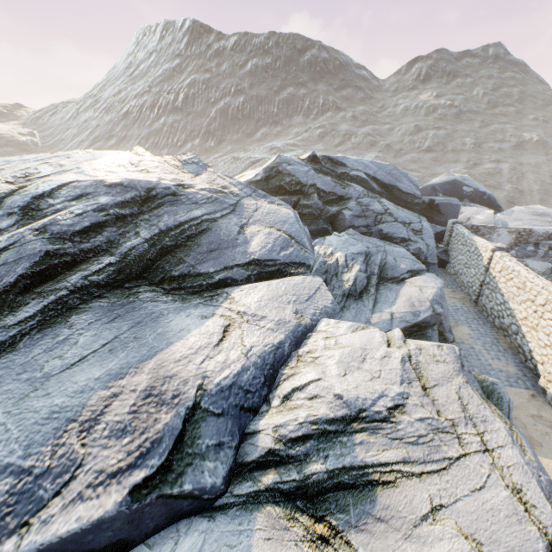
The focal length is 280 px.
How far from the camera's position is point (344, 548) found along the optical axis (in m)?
3.78

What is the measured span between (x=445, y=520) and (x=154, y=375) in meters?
5.14

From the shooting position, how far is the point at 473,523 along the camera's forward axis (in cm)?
359

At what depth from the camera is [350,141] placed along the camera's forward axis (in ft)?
206

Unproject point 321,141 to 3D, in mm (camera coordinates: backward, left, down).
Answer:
(-64875, -10644, -31525)

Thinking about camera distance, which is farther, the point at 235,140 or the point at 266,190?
the point at 235,140

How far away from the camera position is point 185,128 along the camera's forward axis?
74.9 m

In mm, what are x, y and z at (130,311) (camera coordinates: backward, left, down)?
(-7234, 3809, 938)

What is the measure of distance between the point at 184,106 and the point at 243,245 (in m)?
85.7

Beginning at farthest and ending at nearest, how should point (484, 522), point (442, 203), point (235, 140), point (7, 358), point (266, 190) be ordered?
point (235, 140), point (442, 203), point (266, 190), point (7, 358), point (484, 522)

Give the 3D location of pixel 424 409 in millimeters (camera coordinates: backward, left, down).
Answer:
(-4801, -2588, 2318)

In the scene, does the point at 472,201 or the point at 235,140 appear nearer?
the point at 472,201

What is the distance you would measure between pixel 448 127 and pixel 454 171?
26103 millimetres

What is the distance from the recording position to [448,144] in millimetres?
59438

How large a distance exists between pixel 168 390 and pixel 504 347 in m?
13.0

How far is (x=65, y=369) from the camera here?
18.4ft

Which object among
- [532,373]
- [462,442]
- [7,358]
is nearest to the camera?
[462,442]

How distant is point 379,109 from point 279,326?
304 feet

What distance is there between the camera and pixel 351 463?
14.2 ft

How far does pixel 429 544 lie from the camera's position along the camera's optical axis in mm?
3541

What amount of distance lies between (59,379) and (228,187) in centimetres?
1024

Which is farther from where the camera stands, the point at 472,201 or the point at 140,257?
the point at 472,201

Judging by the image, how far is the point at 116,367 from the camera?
5.60 metres
